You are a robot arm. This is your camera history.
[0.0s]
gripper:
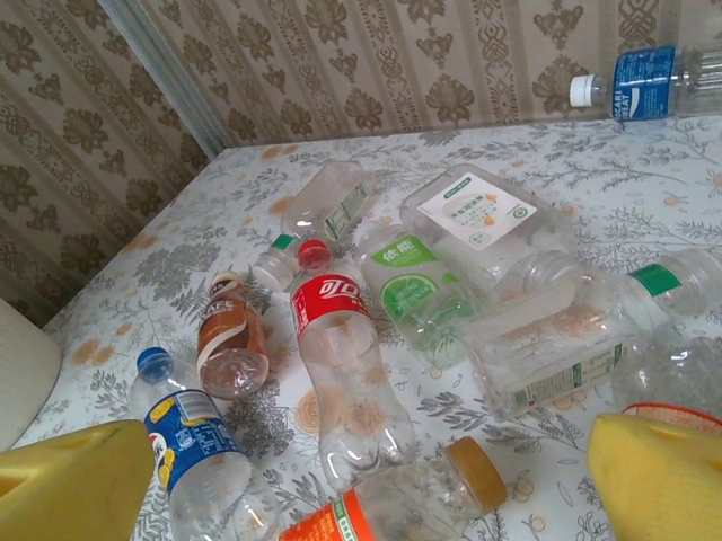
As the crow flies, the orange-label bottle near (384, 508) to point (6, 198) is 69.5 centimetres.
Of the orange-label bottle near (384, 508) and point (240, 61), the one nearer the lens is the orange-label bottle near (384, 508).
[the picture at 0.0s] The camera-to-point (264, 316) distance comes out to 45.5 centimetres.
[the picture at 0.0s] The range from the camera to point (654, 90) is 40.1 centimetres.
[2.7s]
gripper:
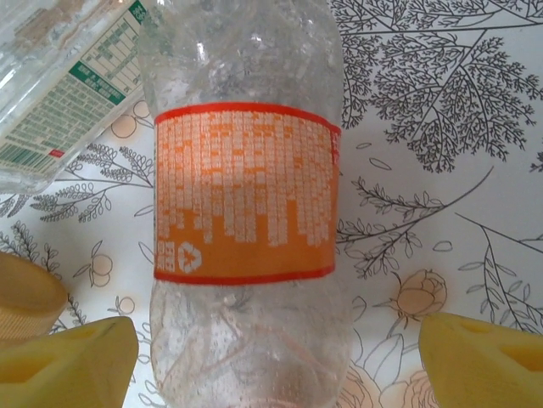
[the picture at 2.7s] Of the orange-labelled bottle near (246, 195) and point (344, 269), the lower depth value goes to the orange-labelled bottle near (246, 195).
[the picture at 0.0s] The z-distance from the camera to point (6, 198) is 62.4 centimetres.
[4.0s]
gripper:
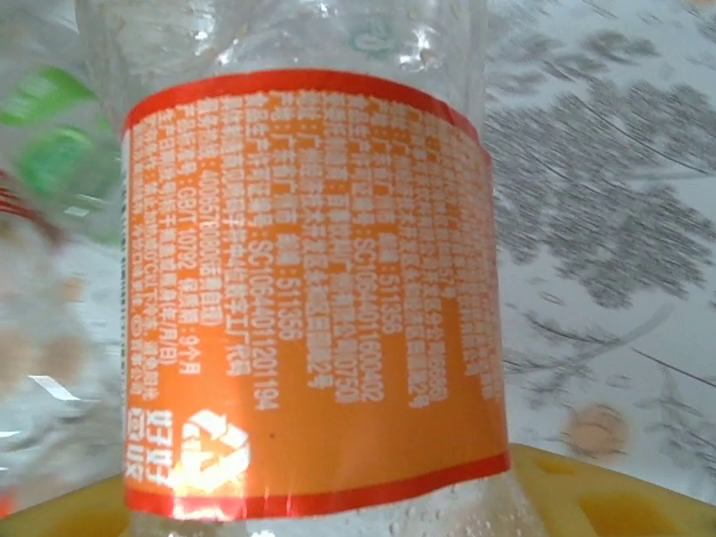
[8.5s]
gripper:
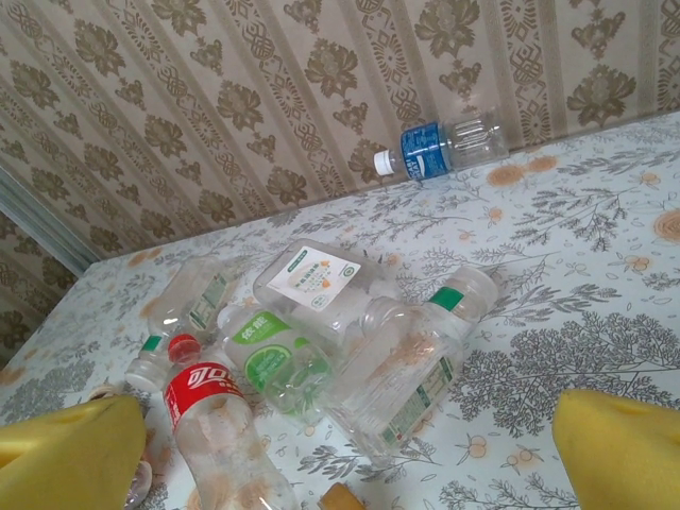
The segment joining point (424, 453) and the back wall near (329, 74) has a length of 42.9 centimetres.
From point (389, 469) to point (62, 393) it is 46.0 centimetres.
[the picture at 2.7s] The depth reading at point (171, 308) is 7.9 centimetres.
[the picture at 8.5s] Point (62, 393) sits 52.7 centimetres from the camera.
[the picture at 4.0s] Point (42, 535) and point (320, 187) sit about 5.6 centimetres from each other.
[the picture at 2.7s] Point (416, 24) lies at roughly 13.2 centimetres from the camera.
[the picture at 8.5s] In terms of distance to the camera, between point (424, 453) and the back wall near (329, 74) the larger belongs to the back wall near (329, 74).
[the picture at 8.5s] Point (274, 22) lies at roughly 47.9 centimetres from the camera.
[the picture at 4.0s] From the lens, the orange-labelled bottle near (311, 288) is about 5.9 centimetres away.
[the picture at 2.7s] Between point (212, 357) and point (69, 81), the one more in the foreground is point (212, 357).
